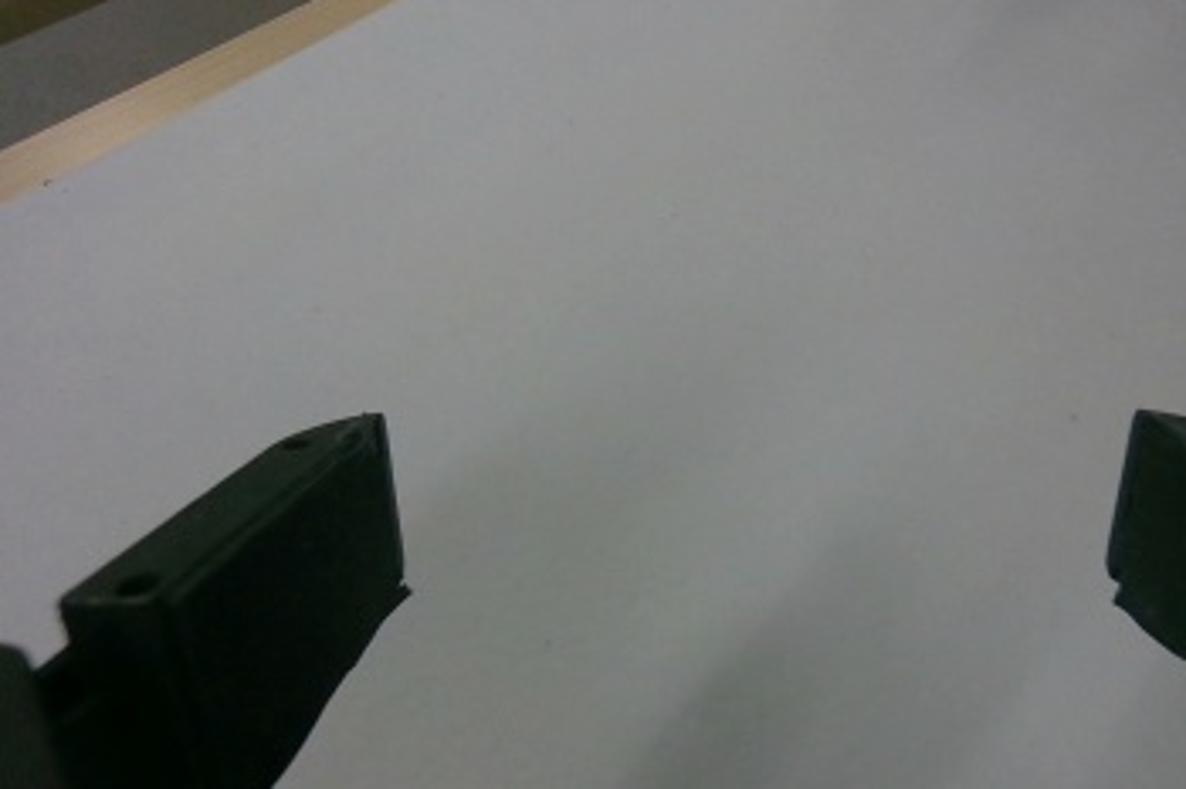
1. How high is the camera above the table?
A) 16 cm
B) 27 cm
A) 16 cm
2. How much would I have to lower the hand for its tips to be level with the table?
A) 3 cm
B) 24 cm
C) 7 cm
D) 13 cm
C) 7 cm
